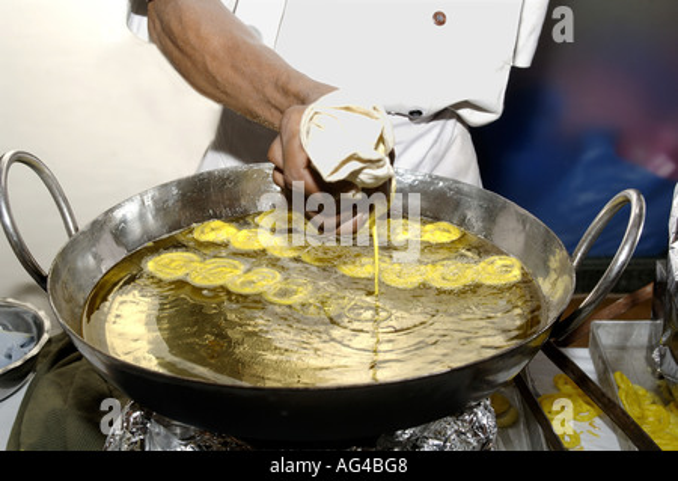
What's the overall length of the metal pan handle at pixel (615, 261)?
16.6 cm.
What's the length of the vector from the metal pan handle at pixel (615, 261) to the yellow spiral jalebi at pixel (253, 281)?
39.2 cm.
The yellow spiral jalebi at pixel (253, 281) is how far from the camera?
108.4 cm.
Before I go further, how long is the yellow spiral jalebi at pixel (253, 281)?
5.9 cm.
